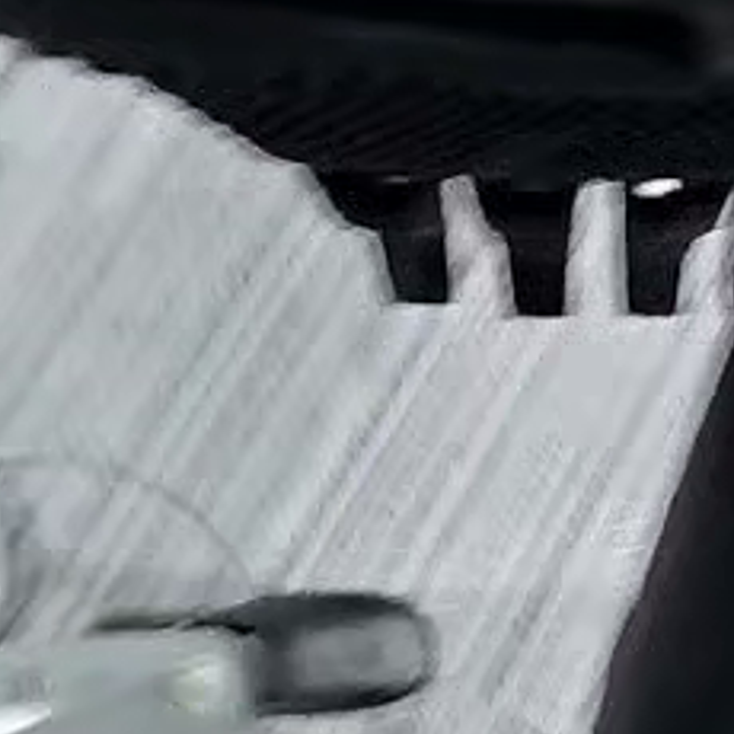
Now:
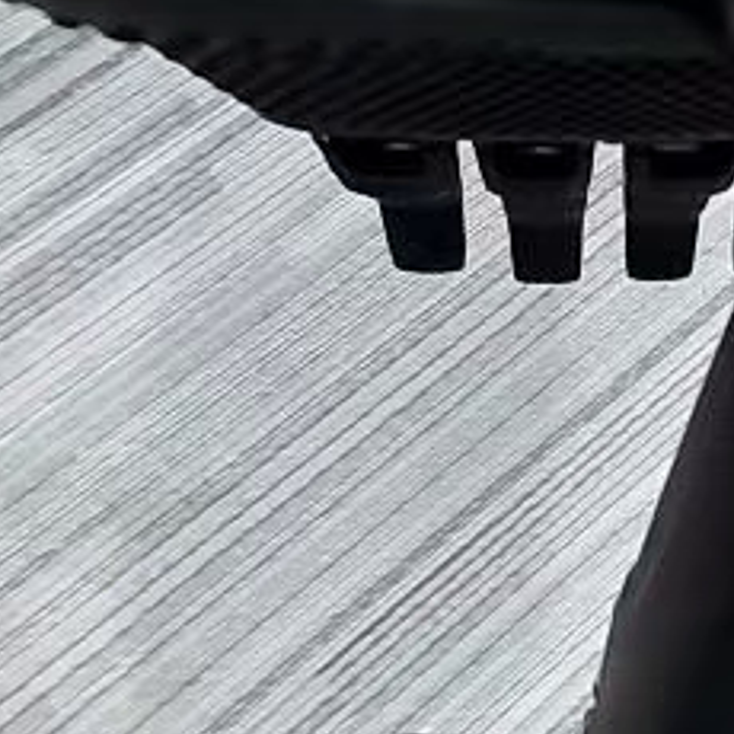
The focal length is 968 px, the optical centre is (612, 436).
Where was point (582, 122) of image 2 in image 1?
on the gripper
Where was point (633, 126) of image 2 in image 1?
on the gripper
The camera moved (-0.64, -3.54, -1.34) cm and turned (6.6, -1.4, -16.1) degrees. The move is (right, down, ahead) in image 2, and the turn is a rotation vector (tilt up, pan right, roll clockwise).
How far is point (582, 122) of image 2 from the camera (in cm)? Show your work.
Match in image 1: it moves with the camera, so can't triangulate
Estimated depth ≈ 8.4 cm
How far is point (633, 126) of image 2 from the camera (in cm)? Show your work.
Match in image 1: it moves with the camera, so can't triangulate
Estimated depth ≈ 8.4 cm
